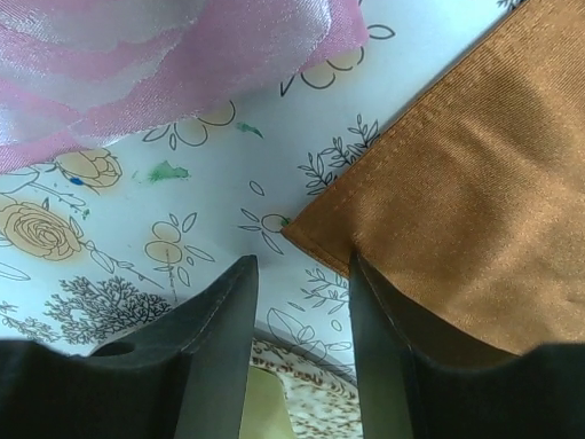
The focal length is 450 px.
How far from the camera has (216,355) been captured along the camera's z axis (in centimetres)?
8.6

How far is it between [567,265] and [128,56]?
142mm

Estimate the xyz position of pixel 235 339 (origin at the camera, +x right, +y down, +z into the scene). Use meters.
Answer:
(-0.013, 0.028, 0.105)

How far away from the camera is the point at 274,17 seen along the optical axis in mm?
83

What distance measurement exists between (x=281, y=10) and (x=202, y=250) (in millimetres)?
91

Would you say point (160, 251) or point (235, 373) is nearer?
point (235, 373)

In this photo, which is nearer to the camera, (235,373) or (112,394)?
(112,394)

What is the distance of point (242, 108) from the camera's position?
4.56 inches

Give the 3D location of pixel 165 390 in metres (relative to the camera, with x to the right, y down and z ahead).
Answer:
(-0.016, 0.021, 0.057)

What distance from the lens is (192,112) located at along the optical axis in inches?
3.90

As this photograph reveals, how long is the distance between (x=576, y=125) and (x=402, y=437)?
0.297 feet

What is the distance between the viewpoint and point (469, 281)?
0.502 ft

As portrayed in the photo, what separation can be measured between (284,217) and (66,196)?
0.069 m

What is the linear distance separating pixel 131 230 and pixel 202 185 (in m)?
0.034

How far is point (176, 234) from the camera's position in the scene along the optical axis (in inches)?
5.88

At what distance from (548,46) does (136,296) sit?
6.13 inches

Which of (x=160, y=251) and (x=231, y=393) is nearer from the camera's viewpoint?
(x=231, y=393)

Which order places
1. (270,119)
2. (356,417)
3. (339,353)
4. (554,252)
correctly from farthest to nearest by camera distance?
(356,417)
(339,353)
(554,252)
(270,119)

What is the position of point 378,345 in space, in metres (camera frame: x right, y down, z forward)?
(0.017, 0.025, 0.089)

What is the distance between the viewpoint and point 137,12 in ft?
0.273

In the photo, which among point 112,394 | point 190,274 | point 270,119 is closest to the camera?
point 112,394

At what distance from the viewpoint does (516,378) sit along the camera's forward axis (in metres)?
0.038

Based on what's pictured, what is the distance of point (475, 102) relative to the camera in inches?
4.29
